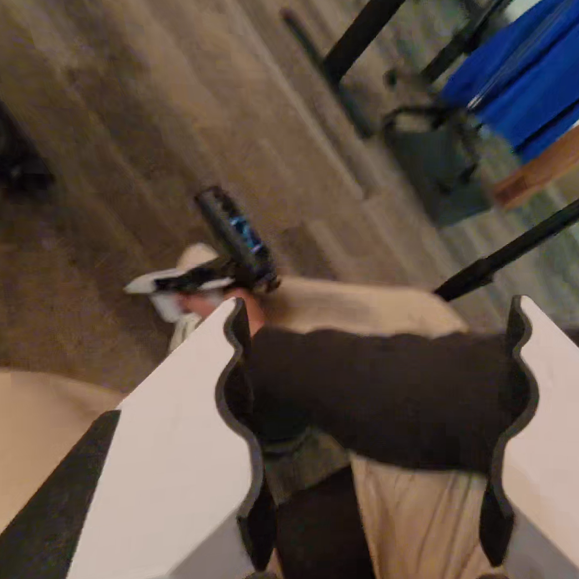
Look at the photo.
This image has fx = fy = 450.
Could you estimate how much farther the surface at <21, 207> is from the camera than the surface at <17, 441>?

Roughly 0.69 m

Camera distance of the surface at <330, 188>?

Roughly 1.58 m

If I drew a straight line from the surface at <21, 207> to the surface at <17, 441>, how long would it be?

Roughly 0.80 m

